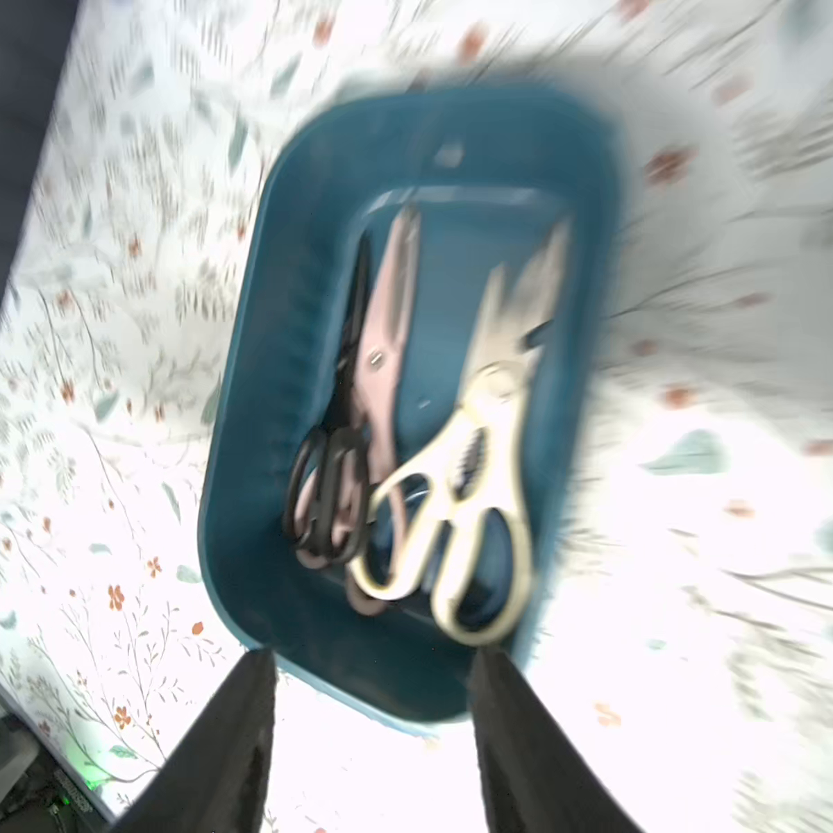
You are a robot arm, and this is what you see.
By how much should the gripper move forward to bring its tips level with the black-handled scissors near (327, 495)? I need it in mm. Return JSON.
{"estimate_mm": 138}
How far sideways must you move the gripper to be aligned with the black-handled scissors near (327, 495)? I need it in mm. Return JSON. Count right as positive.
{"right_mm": -29}
